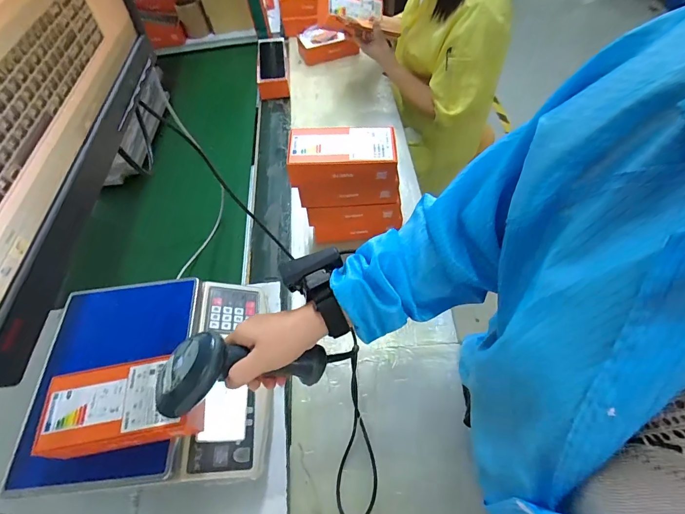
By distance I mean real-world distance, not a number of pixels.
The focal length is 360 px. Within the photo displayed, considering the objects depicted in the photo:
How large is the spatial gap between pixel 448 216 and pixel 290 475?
1.464 feet

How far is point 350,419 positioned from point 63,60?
1.816 ft

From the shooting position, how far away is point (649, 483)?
19.2 centimetres

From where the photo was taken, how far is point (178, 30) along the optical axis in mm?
1335

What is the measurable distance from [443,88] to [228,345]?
0.809m

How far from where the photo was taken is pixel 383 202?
680 millimetres

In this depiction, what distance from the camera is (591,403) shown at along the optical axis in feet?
0.688

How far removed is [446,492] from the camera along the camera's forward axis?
0.510 metres

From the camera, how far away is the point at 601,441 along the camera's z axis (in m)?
0.206

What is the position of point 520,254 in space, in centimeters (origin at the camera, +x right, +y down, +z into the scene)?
(13.4, -0.2, 27.3)

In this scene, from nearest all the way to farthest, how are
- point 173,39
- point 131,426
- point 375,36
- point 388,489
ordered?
point 131,426, point 388,489, point 375,36, point 173,39

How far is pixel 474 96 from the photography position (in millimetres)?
890

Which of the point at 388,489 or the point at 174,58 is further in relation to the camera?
the point at 174,58

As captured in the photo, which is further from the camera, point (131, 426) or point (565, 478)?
point (131, 426)

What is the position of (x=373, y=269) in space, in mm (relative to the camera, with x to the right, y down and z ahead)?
(32, 13, 368)

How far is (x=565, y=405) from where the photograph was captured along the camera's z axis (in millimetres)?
224

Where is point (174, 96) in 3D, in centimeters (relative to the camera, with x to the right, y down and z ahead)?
(-53.7, -51.4, 116.3)

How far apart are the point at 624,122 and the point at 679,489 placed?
192mm

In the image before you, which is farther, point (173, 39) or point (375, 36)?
point (173, 39)

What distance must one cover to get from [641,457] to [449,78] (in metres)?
0.872

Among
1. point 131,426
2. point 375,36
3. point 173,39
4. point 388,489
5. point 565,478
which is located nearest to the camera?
point 565,478

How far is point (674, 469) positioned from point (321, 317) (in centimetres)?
27.8

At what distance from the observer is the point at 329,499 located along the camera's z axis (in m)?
0.525
